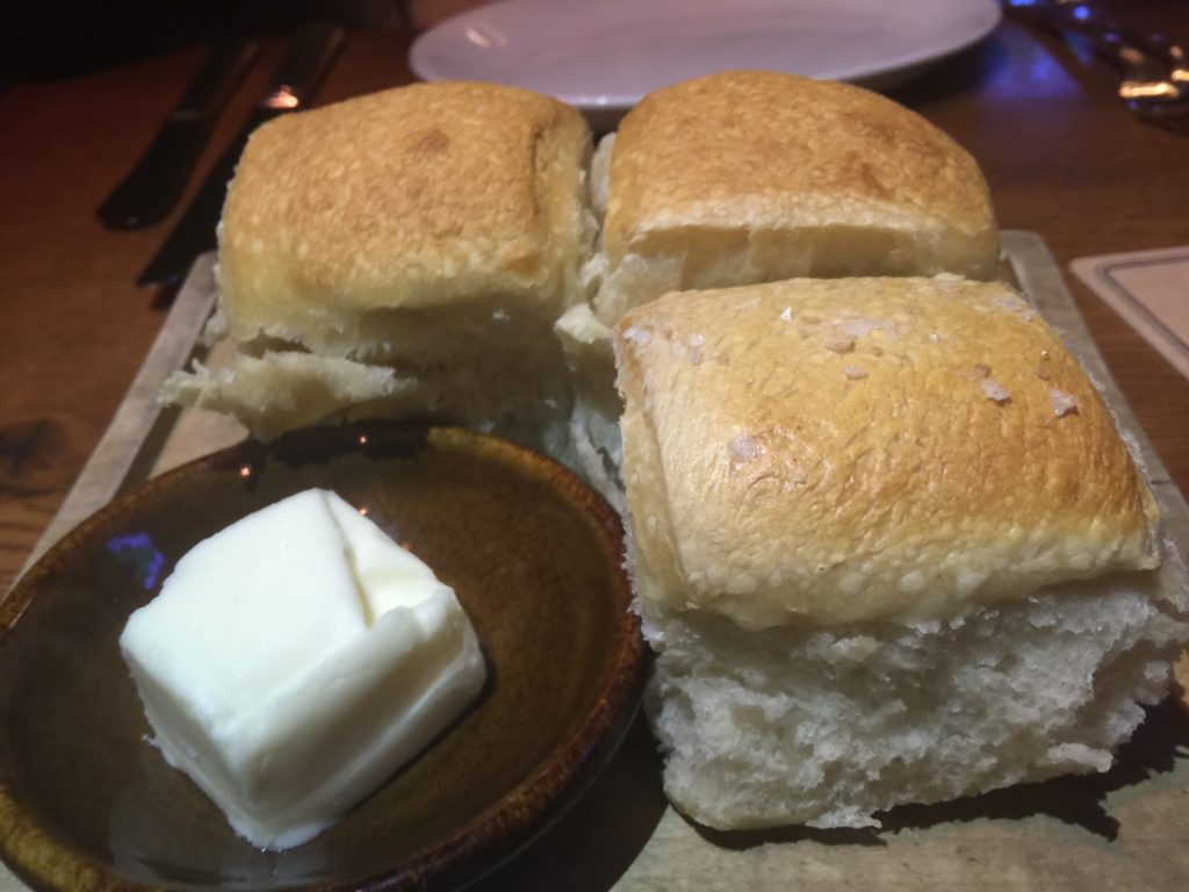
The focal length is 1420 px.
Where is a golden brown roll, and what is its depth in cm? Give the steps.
Location: (405, 257)
Edges: (170, 393), (588, 160)
Size in the image = sqrt((588 - 170)^2 + (393 - 160)^2) = 479 px
Real size ≈ 7.7 cm
Distance = focal length * real size / size in the image = 1420 * 7.7 / 479 = 22.8 cm
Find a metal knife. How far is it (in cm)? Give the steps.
Location: (213, 189)
Edges: (151, 285), (332, 26)
Size in the image = sqrt((332 - 151)^2 + (285 - 26)^2) = 316 px
Real size ≈ 8.0 cm
Distance = focal length * real size / size in the image = 1420 * 8.0 / 316 = 35.9 cm
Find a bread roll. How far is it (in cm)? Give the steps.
Location: (765, 203)
Edges: (588, 264), (961, 150)
Size in the image = sqrt((961 - 588)^2 + (264 - 150)^2) = 390 px
Real size ≈ 6.1 cm
Distance = focal length * real size / size in the image = 1420 * 6.1 / 390 = 22.2 cm
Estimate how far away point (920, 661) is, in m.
0.182
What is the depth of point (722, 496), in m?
0.180
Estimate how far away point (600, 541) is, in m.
0.214
